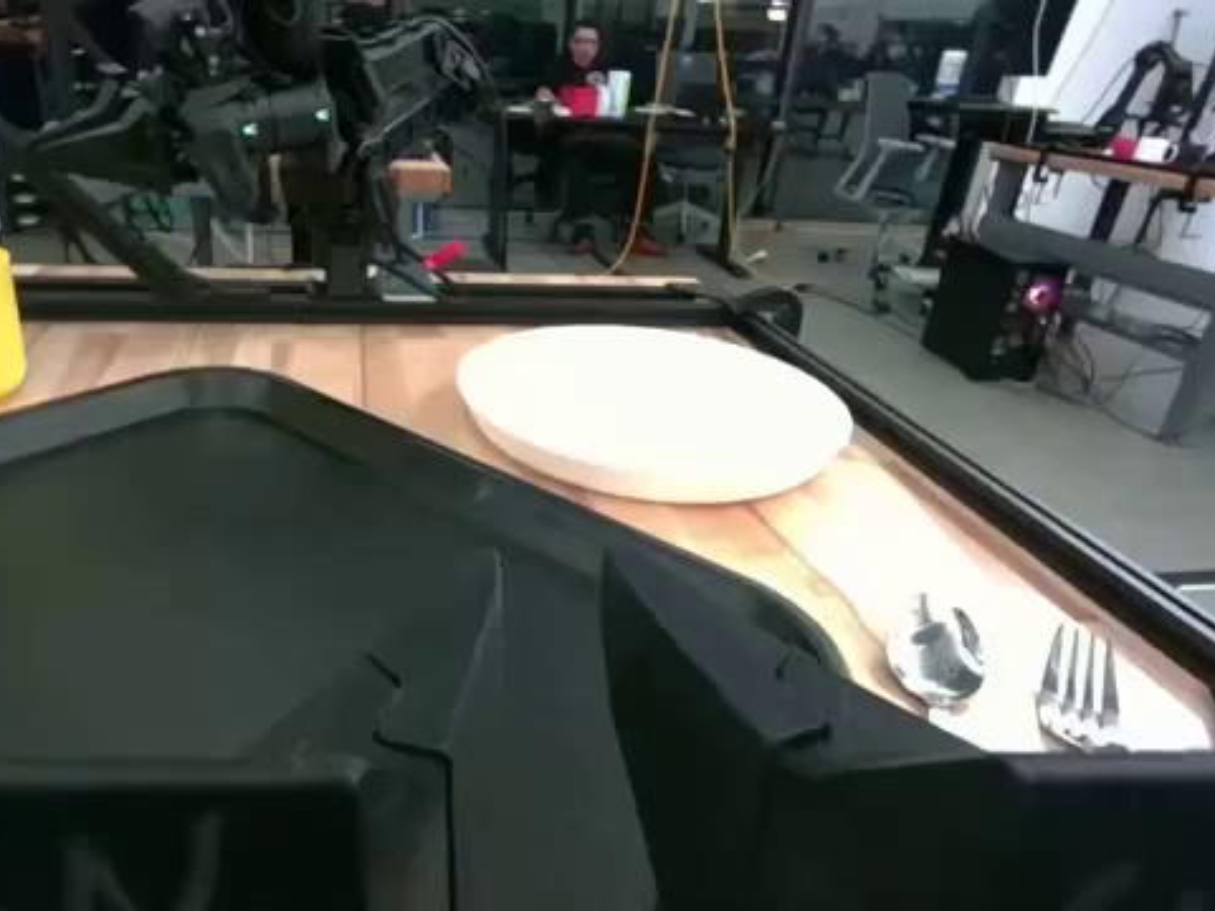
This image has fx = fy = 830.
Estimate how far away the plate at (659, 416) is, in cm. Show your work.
Physical size ≈ 25.0 cm
Opposite edges: (461, 393), (849, 436)
Apparent size = √((849 − 461)² + (436 − 393)²) = 390 px
Distance = focal length × physical size / apparent size = 830 × 25.0 / 390 = 53.2 cm
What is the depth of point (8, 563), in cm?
38.5
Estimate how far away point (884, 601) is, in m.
0.397
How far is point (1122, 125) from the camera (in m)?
3.074
